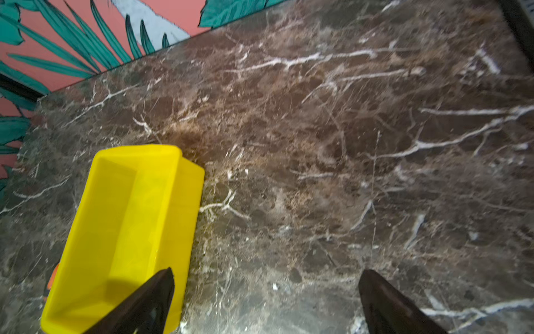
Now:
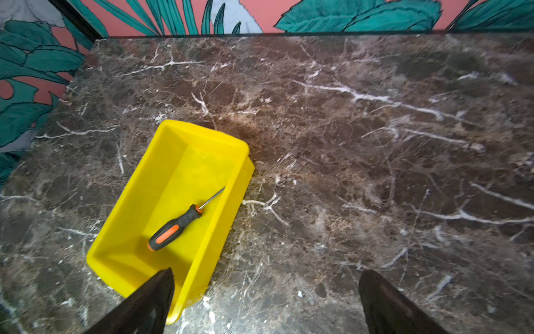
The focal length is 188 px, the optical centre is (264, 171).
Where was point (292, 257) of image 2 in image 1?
[259, 250]
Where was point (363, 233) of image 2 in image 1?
[324, 200]
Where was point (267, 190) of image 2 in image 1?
[222, 189]
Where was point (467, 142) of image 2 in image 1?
[406, 70]
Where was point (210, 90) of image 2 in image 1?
[150, 108]
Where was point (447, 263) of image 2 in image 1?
[416, 201]
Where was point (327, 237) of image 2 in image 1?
[290, 216]
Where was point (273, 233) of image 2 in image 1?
[235, 231]
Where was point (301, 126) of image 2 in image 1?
[242, 113]
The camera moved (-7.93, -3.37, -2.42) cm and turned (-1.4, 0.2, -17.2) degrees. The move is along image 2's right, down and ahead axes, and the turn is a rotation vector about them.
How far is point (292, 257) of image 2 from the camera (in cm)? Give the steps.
In image 1: (259, 250)
Lens distortion: small, but non-square pixels can throw off triangulation
Estimated depth ≈ 28.8 cm
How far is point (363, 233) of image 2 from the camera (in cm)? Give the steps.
In image 1: (324, 200)
Lens distortion: small
Corrected for the turn = (324, 200) rotated by (1.4, -0.2, 17.2) degrees = (313, 212)
Shift in x = 313 - 363 = -50 px
Pixels from centre = 313 - 264 = 49 px
Depth = (focal length * move right - pixels from centre * move ahead) / shift = (188 * (-7.93) - 49 * (-2.42)) / (-50) = (-1490.84 - (-118.58)) / (-50) = -1372.26 / (-50) = 27.4 cm
